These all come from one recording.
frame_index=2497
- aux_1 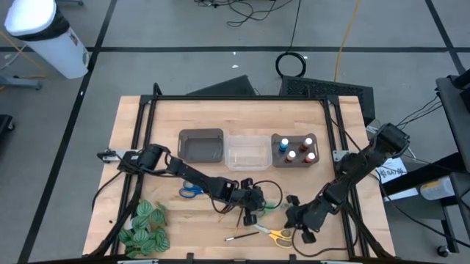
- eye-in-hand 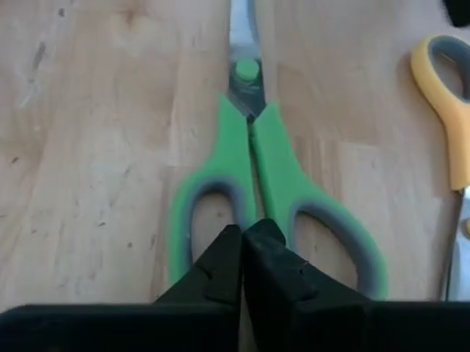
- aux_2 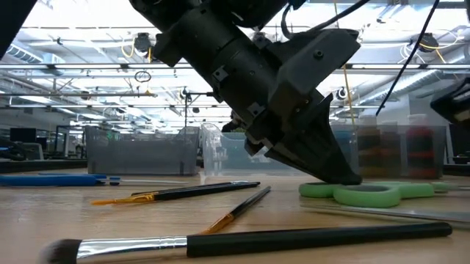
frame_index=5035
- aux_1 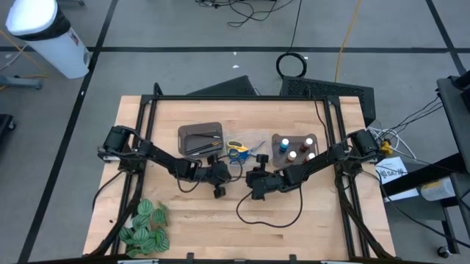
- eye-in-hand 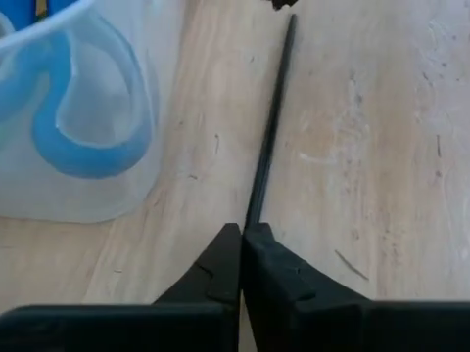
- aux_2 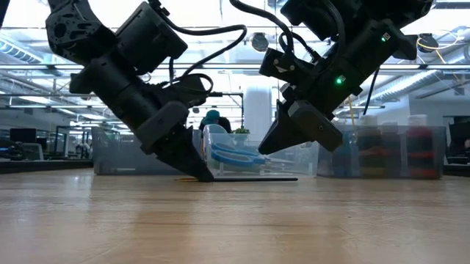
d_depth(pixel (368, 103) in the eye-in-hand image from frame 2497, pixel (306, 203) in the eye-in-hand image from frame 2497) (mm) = 29
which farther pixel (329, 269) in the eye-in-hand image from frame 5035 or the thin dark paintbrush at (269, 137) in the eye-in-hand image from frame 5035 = thin dark paintbrush at (269, 137) in the eye-in-hand image from frame 5035
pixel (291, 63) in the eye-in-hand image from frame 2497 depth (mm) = 150
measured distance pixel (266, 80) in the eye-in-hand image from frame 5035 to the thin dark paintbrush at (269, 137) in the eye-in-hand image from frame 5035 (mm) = 32
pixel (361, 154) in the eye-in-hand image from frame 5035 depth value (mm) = 132
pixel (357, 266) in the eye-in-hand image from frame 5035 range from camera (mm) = 111
